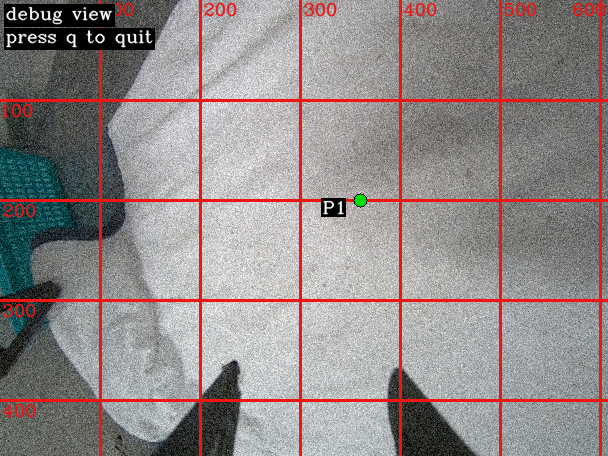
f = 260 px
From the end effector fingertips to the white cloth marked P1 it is 9 cm.
